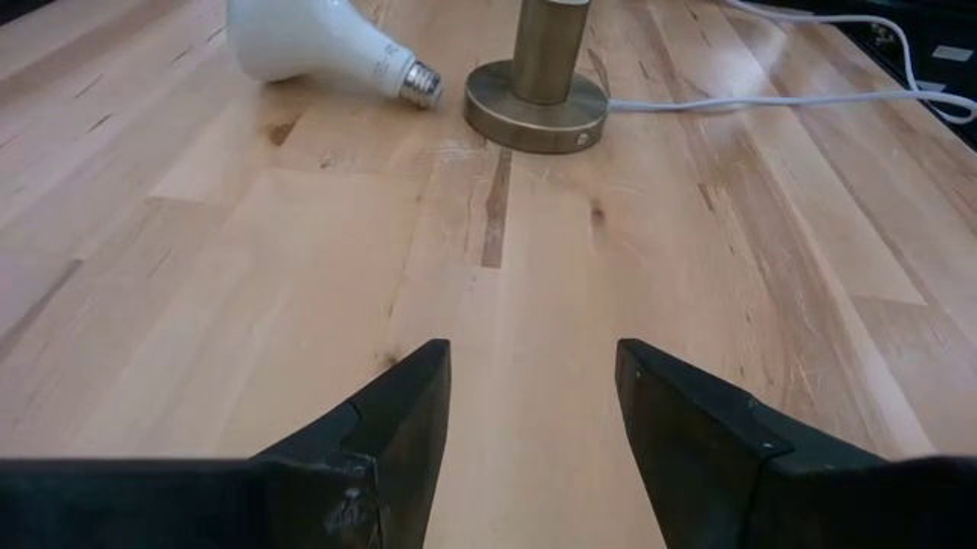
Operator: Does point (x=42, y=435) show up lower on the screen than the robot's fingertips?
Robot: Yes
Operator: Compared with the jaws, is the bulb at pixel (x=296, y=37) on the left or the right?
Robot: Left
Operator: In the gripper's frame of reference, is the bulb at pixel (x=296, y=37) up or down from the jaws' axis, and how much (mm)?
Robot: 91 millimetres up
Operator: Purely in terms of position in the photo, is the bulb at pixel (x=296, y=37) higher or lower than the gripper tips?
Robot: Higher
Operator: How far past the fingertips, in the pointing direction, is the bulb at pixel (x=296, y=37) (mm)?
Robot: About 225 millimetres
